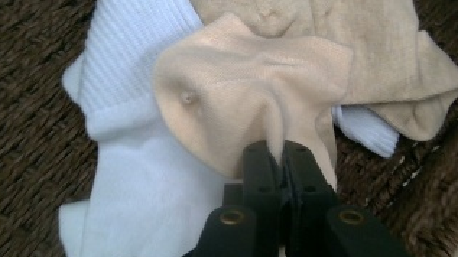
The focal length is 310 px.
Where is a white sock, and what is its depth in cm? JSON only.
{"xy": [360, 123], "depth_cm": 18.1}
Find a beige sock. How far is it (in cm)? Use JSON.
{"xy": [249, 88], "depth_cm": 11.1}
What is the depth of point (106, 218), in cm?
14.8
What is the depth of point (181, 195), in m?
0.152
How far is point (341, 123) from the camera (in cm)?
17.9
